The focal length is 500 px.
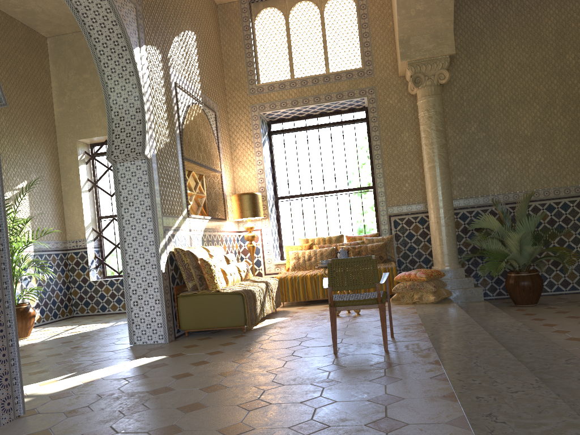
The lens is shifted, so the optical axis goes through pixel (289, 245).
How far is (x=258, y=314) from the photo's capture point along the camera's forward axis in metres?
9.16

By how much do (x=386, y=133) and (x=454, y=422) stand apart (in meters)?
9.82

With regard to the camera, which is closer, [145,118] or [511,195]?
[145,118]

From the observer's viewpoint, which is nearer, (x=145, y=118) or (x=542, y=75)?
(x=145, y=118)

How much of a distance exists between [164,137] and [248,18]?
580cm

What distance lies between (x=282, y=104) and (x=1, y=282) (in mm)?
9453

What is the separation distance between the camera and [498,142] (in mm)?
12111

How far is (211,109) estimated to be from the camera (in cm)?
1193

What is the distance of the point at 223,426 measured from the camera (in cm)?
413

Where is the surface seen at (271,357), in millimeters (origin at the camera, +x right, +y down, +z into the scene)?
(-248, 1464, 6545)

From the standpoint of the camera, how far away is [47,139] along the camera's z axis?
545 inches

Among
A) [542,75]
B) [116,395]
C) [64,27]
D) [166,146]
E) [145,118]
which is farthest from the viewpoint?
[64,27]

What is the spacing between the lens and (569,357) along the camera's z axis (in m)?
5.84

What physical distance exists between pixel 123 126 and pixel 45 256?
652 centimetres

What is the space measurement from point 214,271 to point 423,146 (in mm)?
5944

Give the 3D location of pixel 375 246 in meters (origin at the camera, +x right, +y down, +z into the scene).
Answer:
(2.05, 0.01, 11.97)

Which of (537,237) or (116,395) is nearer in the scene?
(116,395)

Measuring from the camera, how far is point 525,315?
9782 millimetres

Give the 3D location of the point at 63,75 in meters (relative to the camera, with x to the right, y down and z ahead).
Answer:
(-6.41, -4.82, 14.17)

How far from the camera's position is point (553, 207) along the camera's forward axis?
469 inches

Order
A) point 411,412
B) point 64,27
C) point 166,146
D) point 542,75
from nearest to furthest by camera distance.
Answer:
point 411,412, point 166,146, point 542,75, point 64,27

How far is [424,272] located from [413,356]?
466 cm

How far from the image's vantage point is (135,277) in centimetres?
848
